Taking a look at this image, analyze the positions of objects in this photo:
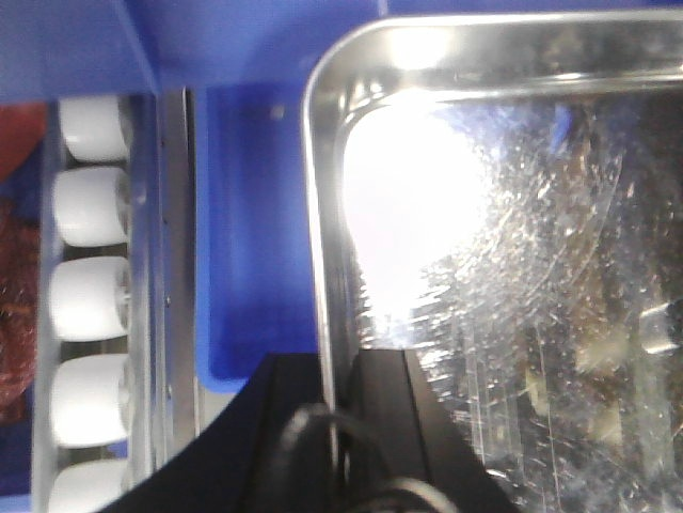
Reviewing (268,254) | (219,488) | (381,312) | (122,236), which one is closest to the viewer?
(219,488)

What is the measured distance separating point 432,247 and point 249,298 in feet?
1.627

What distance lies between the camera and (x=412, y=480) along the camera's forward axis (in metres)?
0.072

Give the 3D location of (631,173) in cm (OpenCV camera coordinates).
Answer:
(10.1, -1.9, 17.7)

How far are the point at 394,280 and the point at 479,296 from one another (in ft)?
0.090

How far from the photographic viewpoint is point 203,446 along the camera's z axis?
7.8cm

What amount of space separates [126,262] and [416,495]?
172 mm

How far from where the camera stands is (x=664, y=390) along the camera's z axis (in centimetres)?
16.6

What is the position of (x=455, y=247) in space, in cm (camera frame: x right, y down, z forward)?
(4.0, 0.5, 16.6)

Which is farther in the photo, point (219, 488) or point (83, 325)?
point (83, 325)

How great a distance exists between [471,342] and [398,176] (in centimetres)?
5.6

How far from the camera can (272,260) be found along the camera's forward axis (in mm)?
654

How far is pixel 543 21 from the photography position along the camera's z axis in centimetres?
15.1

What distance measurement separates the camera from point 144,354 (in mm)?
212

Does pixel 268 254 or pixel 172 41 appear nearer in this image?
pixel 172 41

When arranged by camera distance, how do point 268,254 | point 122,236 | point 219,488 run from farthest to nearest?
point 268,254
point 122,236
point 219,488

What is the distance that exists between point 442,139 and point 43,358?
6.65 inches

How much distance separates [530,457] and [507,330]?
0.037m

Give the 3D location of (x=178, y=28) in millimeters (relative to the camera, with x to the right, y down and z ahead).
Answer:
(-50, -68, 177)

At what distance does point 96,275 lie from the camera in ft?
0.664

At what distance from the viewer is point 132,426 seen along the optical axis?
0.696ft

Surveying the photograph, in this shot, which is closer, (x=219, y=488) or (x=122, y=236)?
(x=219, y=488)

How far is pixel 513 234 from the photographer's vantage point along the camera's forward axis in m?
0.169
